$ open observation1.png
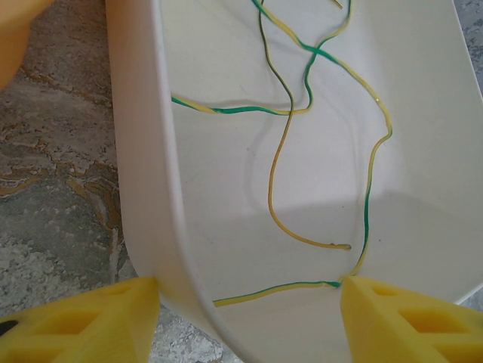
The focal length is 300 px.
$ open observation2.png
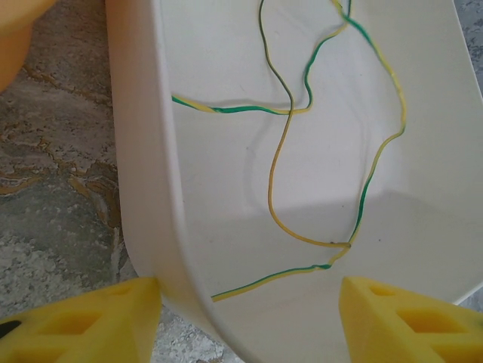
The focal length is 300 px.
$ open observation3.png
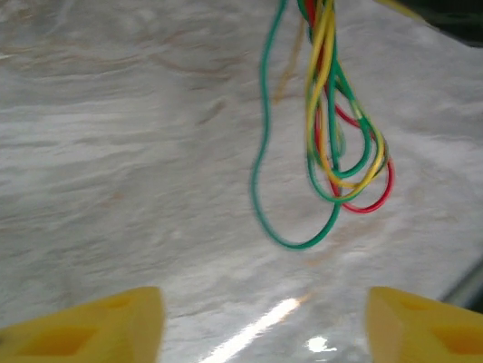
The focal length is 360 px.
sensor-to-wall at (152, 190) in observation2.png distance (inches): 3.3
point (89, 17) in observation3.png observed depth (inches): 8.1
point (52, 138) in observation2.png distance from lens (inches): 4.8
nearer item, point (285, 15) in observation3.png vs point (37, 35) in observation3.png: point (37, 35) in observation3.png
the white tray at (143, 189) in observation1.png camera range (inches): 3.5
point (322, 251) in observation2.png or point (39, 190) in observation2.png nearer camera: point (39, 190) in observation2.png
